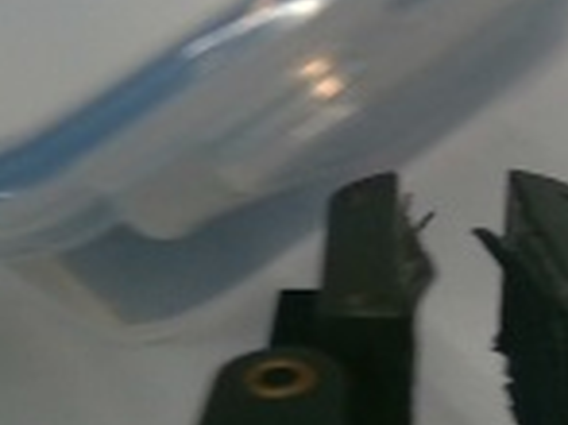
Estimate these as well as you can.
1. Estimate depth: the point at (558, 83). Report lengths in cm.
15.6
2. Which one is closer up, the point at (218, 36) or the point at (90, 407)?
point at (218, 36)
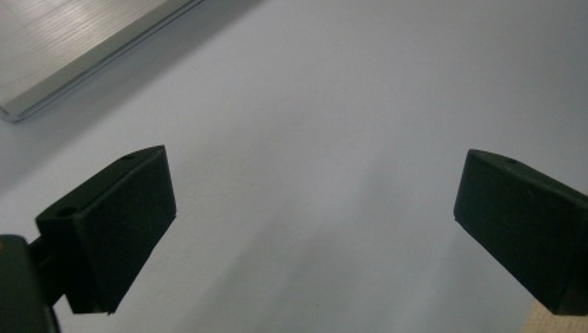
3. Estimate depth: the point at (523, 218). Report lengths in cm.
6.8
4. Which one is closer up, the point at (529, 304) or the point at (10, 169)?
point at (529, 304)
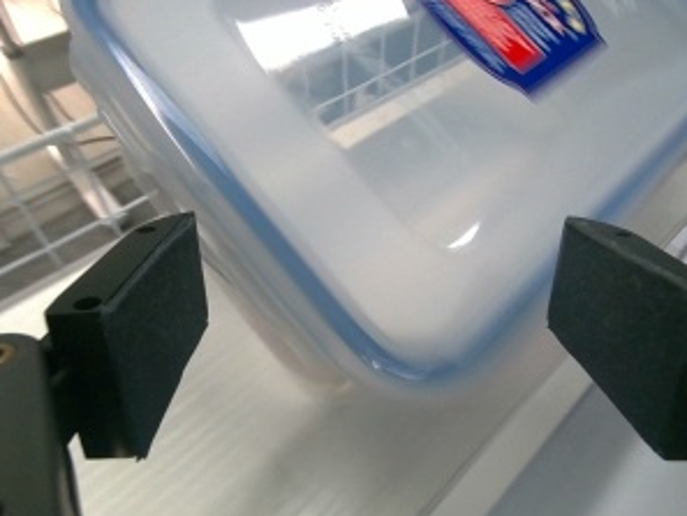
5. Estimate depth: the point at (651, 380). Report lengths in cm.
8.5
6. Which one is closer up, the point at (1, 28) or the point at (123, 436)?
point at (123, 436)
